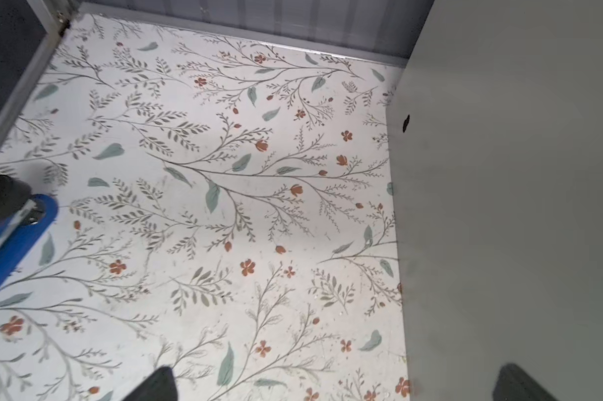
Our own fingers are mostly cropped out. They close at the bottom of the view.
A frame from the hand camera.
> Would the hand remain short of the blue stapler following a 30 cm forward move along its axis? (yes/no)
No
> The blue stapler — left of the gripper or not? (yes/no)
Yes
